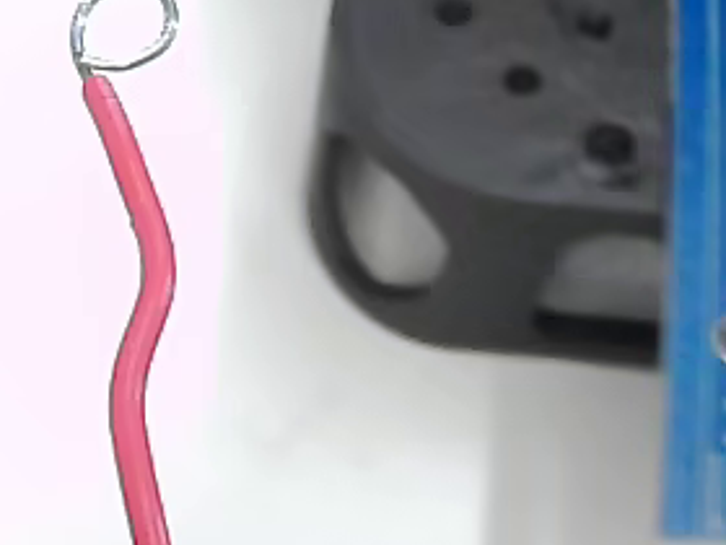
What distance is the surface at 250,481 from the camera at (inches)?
13 inches.
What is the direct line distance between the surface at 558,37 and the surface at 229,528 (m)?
0.10 meters.
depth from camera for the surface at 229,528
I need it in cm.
32 centimeters.
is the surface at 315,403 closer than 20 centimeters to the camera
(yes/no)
No.
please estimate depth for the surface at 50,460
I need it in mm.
322 millimeters.
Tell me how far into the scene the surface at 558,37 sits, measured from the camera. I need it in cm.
31 centimeters.
